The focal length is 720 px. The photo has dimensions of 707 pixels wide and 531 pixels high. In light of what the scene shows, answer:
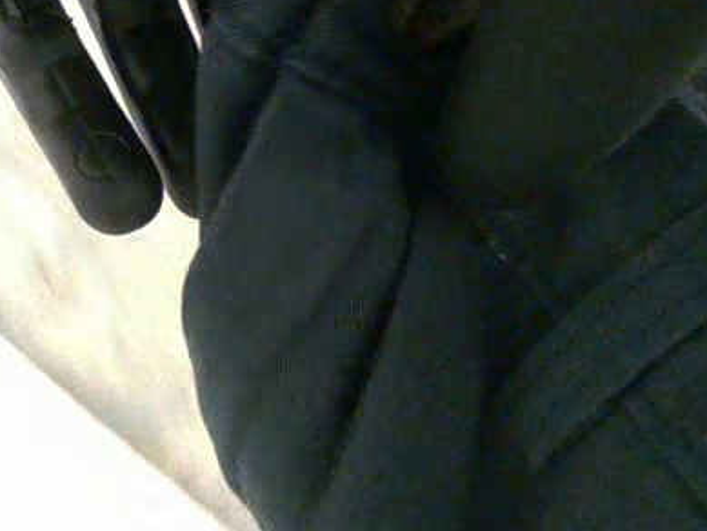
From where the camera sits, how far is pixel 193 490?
0.52 m

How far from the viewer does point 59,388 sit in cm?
48.2

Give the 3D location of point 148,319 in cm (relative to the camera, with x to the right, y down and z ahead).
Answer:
(-14.4, 3.8, 49.6)

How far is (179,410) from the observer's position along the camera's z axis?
19.95 inches

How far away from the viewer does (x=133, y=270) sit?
0.49 meters

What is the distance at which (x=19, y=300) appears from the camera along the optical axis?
0.48 meters

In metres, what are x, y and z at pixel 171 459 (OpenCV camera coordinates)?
(-0.130, 0.138, 0.510)

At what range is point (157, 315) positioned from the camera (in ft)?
1.63

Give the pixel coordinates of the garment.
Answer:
(542,324)

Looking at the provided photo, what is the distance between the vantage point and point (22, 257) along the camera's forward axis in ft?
1.57

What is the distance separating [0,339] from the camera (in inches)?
18.65
